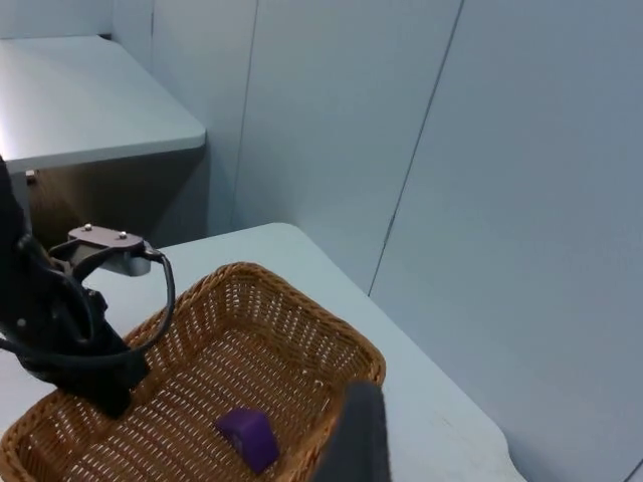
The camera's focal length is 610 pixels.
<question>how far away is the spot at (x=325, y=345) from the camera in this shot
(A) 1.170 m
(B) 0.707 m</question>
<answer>(B) 0.707 m</answer>
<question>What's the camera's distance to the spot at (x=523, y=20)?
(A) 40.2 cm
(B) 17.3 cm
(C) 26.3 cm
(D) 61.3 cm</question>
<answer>(D) 61.3 cm</answer>
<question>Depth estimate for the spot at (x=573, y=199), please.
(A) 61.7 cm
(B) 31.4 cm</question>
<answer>(A) 61.7 cm</answer>
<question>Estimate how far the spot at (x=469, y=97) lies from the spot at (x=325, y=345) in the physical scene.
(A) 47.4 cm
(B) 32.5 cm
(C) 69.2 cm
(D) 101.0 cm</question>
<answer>(B) 32.5 cm</answer>
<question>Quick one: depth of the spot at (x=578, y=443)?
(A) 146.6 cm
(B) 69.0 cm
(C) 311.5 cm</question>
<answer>(B) 69.0 cm</answer>
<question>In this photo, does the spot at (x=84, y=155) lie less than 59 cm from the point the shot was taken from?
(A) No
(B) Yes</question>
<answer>(A) No</answer>
